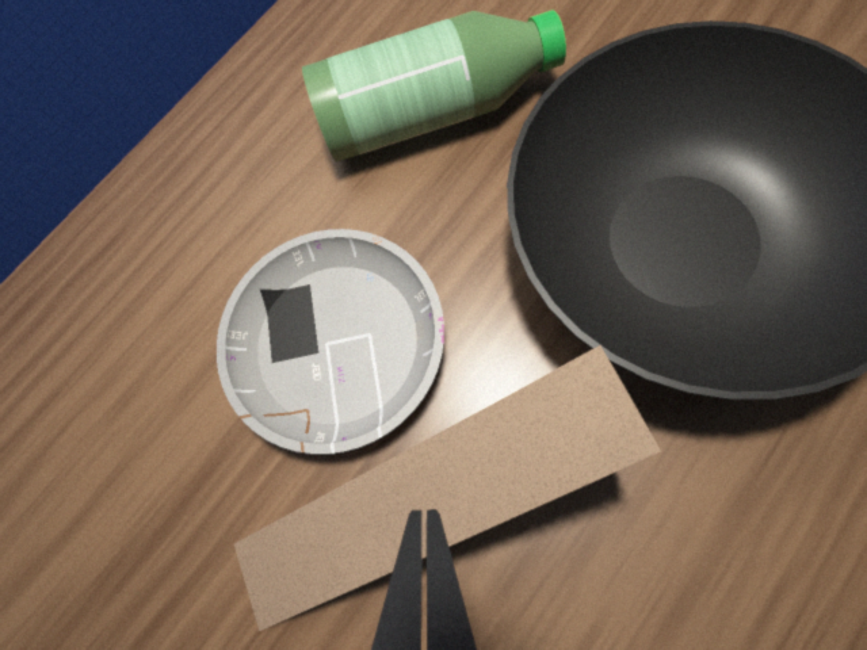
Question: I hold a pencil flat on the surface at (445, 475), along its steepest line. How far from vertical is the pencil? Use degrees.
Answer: 67

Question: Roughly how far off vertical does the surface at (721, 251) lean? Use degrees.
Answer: 90

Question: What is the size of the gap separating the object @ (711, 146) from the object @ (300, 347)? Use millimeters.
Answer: 50

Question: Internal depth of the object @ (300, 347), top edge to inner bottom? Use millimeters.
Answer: 15

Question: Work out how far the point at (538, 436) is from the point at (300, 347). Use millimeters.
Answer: 149

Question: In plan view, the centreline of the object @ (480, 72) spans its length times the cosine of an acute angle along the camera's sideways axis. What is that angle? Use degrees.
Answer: 17

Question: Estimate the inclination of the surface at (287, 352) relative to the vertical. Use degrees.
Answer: 90

